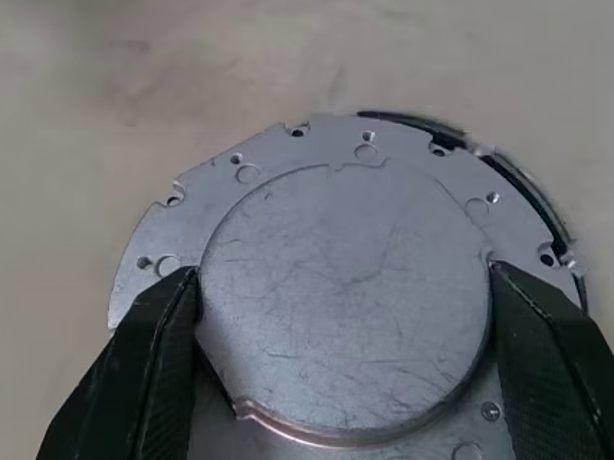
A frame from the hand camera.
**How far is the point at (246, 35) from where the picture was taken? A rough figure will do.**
19 cm

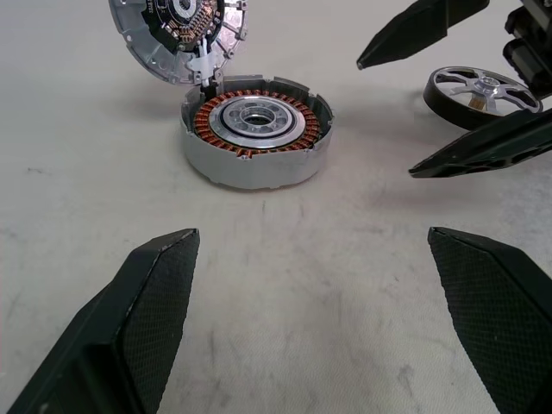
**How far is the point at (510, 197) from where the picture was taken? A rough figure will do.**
20 cm

